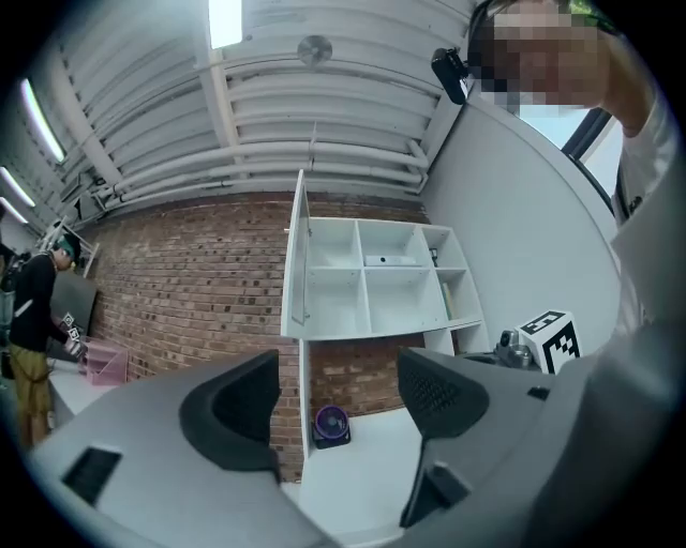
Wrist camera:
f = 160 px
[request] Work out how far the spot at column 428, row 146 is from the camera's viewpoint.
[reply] ~49.0 in.
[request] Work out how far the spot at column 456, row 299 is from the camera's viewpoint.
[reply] ~39.4 in.
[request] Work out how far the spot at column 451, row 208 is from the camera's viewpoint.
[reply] ~48.2 in.
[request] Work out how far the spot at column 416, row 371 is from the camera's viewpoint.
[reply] ~2.6 in.
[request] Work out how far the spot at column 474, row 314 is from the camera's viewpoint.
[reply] ~33.2 in.
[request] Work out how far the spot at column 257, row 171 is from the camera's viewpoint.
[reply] ~46.5 in.
